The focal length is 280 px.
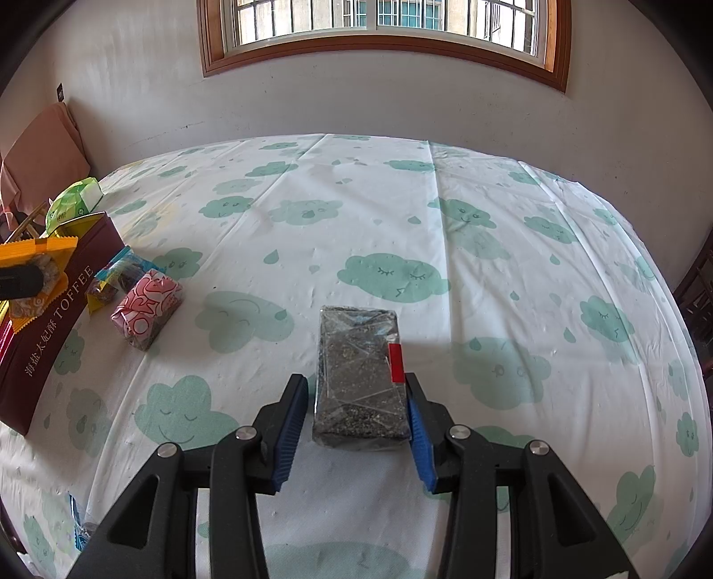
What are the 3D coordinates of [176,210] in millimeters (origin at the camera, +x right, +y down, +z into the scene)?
(-207, -116, 262)

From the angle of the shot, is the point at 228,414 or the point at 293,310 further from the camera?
the point at 293,310

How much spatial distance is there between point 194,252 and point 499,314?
23.9cm

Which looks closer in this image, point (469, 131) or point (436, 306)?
point (436, 306)

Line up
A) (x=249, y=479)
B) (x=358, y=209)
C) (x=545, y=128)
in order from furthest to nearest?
1. (x=545, y=128)
2. (x=358, y=209)
3. (x=249, y=479)

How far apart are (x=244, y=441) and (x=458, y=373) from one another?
10.8 centimetres

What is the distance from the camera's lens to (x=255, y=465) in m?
0.07

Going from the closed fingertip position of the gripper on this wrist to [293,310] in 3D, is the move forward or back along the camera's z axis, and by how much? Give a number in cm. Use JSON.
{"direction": "forward", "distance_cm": 3.2}

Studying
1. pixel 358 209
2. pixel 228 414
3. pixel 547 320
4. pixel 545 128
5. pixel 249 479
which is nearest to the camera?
pixel 249 479

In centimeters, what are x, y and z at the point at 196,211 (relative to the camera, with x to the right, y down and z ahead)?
(-17.0, -10.7, 25.4)

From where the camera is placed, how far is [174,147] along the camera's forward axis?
1110mm

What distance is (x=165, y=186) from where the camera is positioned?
32.4cm

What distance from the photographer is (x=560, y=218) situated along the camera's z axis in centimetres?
24.6

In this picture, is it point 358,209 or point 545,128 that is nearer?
point 358,209

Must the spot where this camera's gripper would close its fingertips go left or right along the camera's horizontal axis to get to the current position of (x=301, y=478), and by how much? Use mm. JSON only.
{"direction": "left", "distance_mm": 22}

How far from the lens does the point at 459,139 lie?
86.4cm

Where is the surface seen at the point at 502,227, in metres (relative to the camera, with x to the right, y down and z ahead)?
(0.143, -0.076, 0.223)

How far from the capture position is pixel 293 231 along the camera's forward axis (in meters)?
0.21

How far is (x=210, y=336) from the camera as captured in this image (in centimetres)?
15.0

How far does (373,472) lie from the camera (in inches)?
4.06

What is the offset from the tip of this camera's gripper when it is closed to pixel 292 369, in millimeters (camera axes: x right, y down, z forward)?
(-31, -5, 7)

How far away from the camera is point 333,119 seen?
36.19 inches

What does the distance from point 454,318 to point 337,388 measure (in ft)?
0.29

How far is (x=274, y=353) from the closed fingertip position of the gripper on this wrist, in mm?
46

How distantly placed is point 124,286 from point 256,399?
14.1 cm

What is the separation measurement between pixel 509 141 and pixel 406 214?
990 millimetres

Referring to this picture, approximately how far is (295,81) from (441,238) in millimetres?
1102
